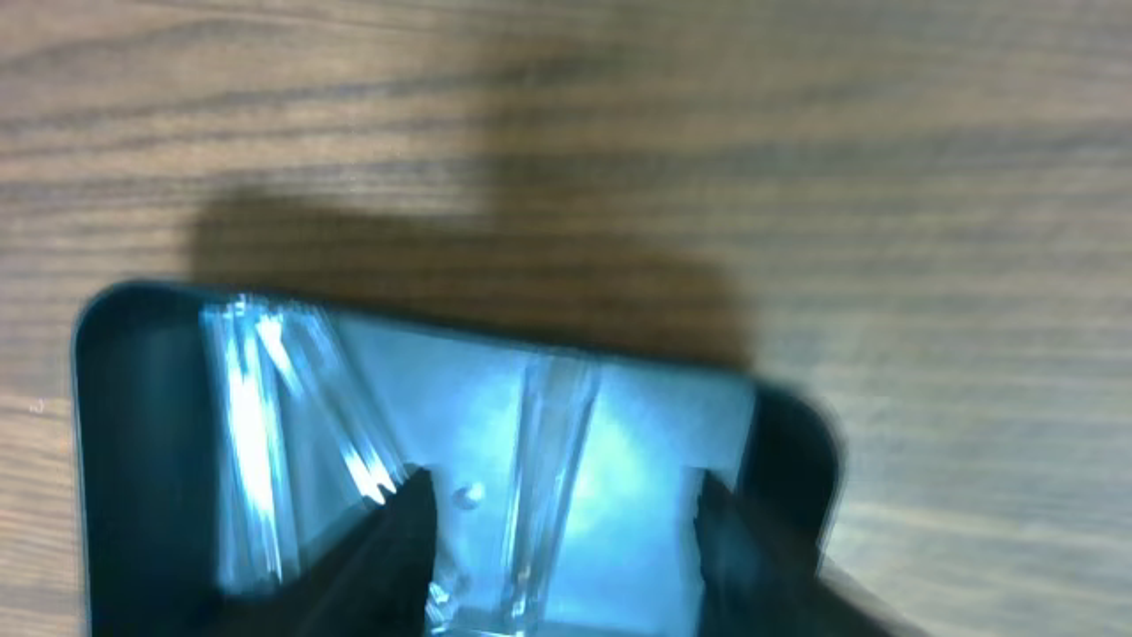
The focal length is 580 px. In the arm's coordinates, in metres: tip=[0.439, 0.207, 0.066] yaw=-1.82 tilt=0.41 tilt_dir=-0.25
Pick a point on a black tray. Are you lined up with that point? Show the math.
Black tray: pixel (107, 370)
Going straight down, the gripper lands at: (588, 371)
Offset right in the image ≈ -0.122 m
Offset up in the image ≈ 0.009 m
Image right, in the arm's axes = (cos(yaw), sin(yaw)) = (cos(-1.82), sin(-1.82)) = (-0.247, -0.969)
Image up, in the arm's axes = (-sin(yaw), cos(yaw)) = (0.969, -0.247)
Move = offset right × image right + offset up × image up = -0.122 × (-0.247, -0.969) + 0.009 × (0.969, -0.247) = (0.039, 0.116) m
New position = tip + move = (0.439, 0.207) + (0.039, 0.116) = (0.478, 0.323) m
Length of the move = √(0.039² + 0.116²) = 0.122 m
Lined up (within 0.02 m)? 0.122 ≥ 0.02, so no
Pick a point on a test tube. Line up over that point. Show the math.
Test tube: pixel (543, 434)
Going straight down, the gripper lands at: (588, 371)
Offset right in the image ≈ -0.014 m
Offset up in the image ≈ -0.021 m
Image right, in the arm's axes = (cos(yaw), sin(yaw)) = (cos(-1.82), sin(-1.82)) = (-0.247, -0.969)
Image up, in the arm's axes = (-sin(yaw), cos(yaw)) = (0.969, -0.247)
Move = offset right × image right + offset up × image up = -0.014 × (-0.247, -0.969) + (-0.021) × (0.969, -0.247) = (-0.017, 0.019) m
New position = tip + move = (0.439, 0.207) + (-0.017, 0.019) = (0.422, 0.226) m
Length of the move = √((-0.017)² + 0.019²) = 0.025 m
Already lined up (within 0.02 m)? 0.025 ≥ 0.02, so no
